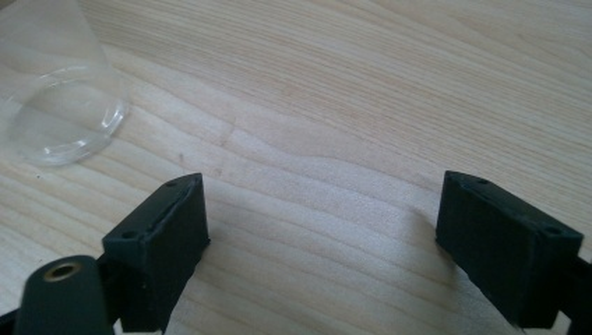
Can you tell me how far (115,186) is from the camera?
11.3 cm

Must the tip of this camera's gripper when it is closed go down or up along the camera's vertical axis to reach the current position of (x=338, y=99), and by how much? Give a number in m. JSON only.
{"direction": "up", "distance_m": 0.036}

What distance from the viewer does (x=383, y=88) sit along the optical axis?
0.137 metres

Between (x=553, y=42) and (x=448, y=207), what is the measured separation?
13.3 cm

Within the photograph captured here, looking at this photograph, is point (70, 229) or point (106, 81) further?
point (106, 81)

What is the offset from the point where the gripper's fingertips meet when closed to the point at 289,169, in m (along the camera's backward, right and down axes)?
(-0.004, -0.011, -0.006)

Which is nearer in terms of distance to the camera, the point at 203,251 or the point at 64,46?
the point at 203,251

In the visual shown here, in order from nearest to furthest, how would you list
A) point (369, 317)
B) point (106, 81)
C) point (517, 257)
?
1. point (517, 257)
2. point (369, 317)
3. point (106, 81)

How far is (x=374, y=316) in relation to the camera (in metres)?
0.093

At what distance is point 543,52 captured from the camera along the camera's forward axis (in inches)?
5.86

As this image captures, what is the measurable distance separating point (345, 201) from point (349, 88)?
5.5 cm

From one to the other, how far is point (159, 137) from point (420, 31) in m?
0.137

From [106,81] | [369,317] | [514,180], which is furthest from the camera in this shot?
[106,81]

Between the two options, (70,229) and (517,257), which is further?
(70,229)

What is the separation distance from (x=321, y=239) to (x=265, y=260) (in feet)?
0.066

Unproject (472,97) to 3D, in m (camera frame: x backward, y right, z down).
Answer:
(-0.135, 0.079, -0.031)

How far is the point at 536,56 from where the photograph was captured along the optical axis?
0.147 m

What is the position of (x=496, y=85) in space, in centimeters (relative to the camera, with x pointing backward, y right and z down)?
(-13.8, 9.2, -3.7)

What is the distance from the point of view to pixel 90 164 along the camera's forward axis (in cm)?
11.8

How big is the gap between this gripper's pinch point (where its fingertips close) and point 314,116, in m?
0.033

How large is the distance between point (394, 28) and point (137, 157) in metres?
0.138

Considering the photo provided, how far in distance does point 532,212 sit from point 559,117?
96 mm

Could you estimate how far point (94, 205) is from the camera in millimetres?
109

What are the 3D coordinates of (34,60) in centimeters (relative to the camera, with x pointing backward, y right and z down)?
(-14.5, -12.5, -5.1)

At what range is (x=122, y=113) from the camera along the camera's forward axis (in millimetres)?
128

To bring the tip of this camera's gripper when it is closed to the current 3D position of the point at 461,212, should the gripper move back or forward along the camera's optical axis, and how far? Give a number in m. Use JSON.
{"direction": "back", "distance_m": 0.034}

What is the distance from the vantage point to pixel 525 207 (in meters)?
0.066
